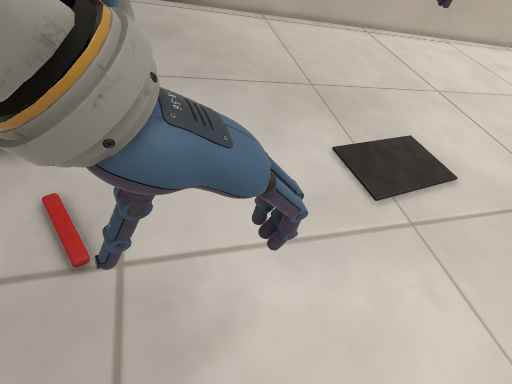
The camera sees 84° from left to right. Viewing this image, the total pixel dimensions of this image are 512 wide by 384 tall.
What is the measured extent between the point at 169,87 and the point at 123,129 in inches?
25.24

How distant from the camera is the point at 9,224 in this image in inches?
15.08

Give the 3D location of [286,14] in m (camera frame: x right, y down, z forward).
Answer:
(0.128, -0.746, 1.197)

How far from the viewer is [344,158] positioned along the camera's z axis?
2.023 ft

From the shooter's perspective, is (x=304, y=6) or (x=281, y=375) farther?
(x=304, y=6)

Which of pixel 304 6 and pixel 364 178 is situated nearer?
pixel 364 178

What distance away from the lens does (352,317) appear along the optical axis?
39.3 centimetres

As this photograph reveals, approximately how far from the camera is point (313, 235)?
0.473 meters

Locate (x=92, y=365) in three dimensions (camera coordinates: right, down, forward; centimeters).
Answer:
(-17.3, 18.3, 30.1)

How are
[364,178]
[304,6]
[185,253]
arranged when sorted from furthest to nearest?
[304,6] > [364,178] > [185,253]

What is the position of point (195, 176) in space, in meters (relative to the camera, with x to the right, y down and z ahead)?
(-0.028, -0.007, 0.131)

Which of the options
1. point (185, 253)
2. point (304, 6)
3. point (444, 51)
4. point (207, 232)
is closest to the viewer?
point (185, 253)

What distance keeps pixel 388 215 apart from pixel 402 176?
0.127 meters

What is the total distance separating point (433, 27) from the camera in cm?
142.7

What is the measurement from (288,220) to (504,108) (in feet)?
3.964

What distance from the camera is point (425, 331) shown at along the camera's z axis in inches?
15.76

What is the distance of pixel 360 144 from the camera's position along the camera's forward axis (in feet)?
2.181

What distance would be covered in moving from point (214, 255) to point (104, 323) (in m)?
0.154

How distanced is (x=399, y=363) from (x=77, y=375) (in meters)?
0.376

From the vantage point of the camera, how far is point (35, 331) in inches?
12.23

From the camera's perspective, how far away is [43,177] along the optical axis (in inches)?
17.42

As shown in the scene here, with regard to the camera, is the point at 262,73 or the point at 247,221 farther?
the point at 262,73

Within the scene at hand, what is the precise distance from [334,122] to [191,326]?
1.896ft
